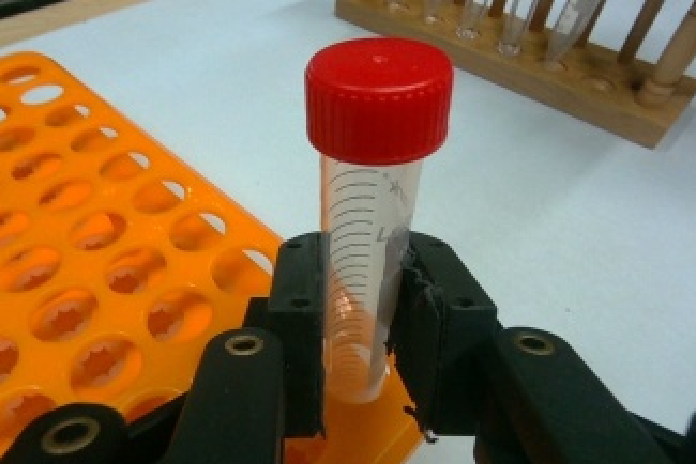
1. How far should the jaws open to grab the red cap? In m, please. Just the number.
0.018
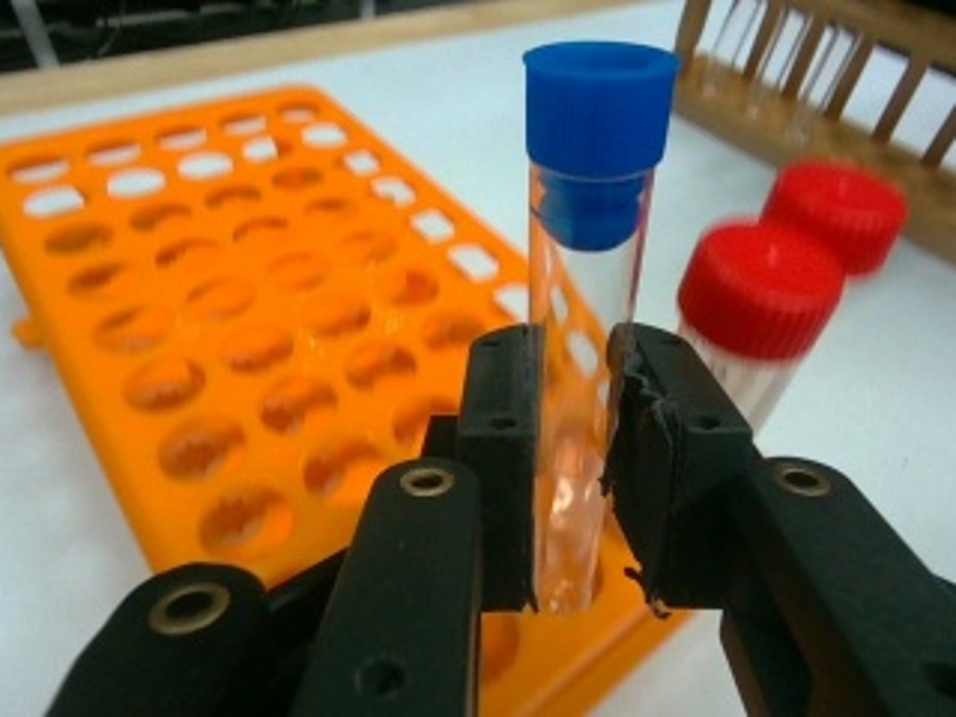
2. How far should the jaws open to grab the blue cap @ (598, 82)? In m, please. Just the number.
0.013
